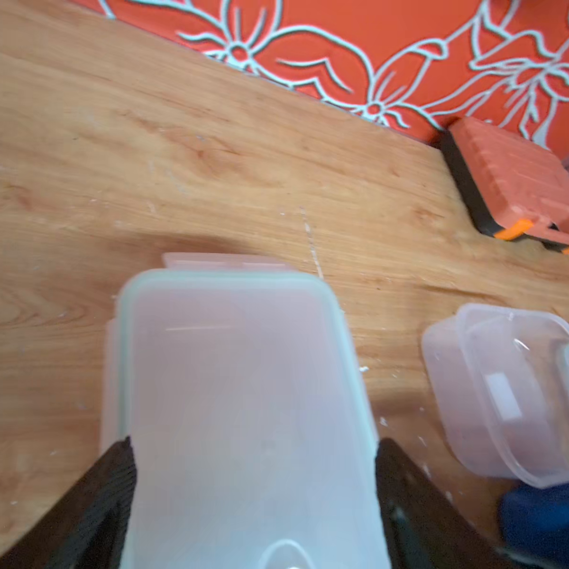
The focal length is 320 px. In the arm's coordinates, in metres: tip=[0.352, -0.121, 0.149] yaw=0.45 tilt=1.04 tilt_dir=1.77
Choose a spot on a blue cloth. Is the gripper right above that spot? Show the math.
Blue cloth: pixel (550, 526)
Spot straight below the gripper: (168, 464)
Error right in the picture ≈ 0.297 m
Error up in the picture ≈ -0.039 m
Picture right, in the arm's axes = (cos(yaw), sin(yaw)) = (cos(0.45), sin(0.45)) = (0.900, 0.435)
Picture up, in the arm's axes = (-sin(yaw), cos(yaw)) = (-0.435, 0.900)
Move = error right · picture right + error up · picture up = 0.297 · (0.900, 0.435) + (-0.039) · (-0.435, 0.900) = (0.284, 0.094) m
New position = tip + move = (0.352, -0.121) + (0.284, 0.094) = (0.636, -0.027) m
Distance to move = √(0.284² + 0.094²) = 0.299 m
Lined up (within 0.02 m)? 0.299 ≥ 0.02, so no
